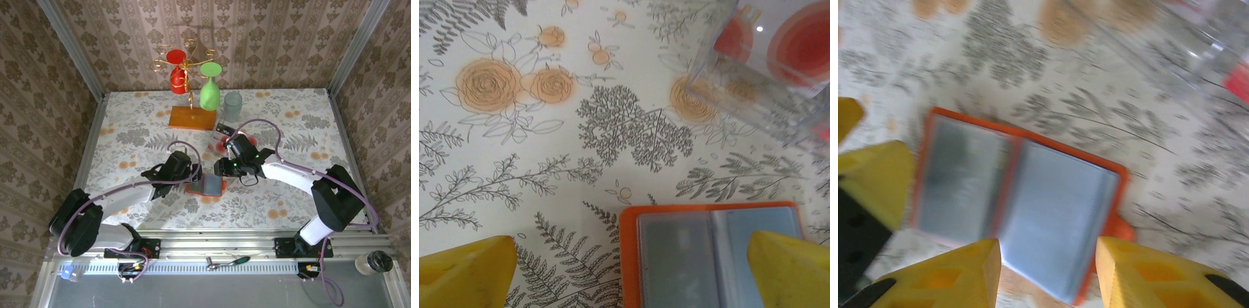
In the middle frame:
For the fingertips to be even with the credit cards at (785, 39), the arm must advance 11.1 centimetres.
In the wrist camera frame, the gripper points at the credit cards at (785, 39) by going up.
Relative to the end effector, the credit cards at (785, 39) falls on the right.
